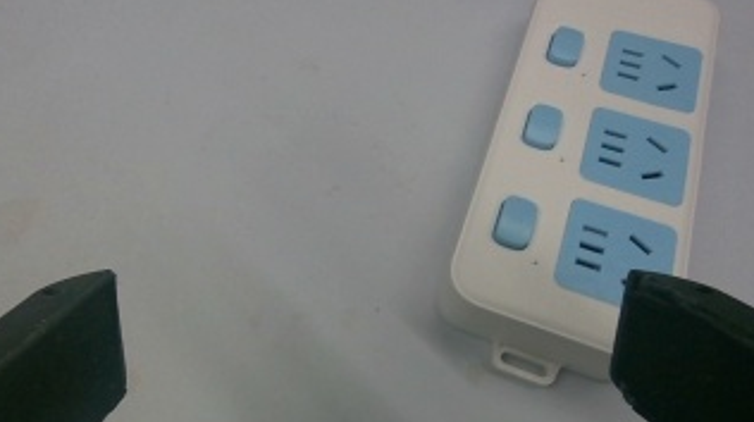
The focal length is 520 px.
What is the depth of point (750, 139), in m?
0.216
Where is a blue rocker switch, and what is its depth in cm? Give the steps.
Location: (516, 215)
Edges: (497, 217), (534, 229)
Span in pixels = sqrt((534 - 497)^2 + (229 - 217)^2) = 39 px
Physical span ≈ 1.2 cm
Distance = focal length * physical span / span in pixels = 520 * 1.2 / 39 = 16.0 cm
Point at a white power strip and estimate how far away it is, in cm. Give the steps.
Location: (581, 215)
Edges: (491, 148), (693, 214)
Span in pixels = sqrt((693 - 491)^2 + (214 - 148)^2) = 213 px
Physical span ≈ 6.8 cm
Distance = focal length * physical span / span in pixels = 520 * 6.8 / 213 = 16.6 cm
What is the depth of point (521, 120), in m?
0.188
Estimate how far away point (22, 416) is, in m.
0.067
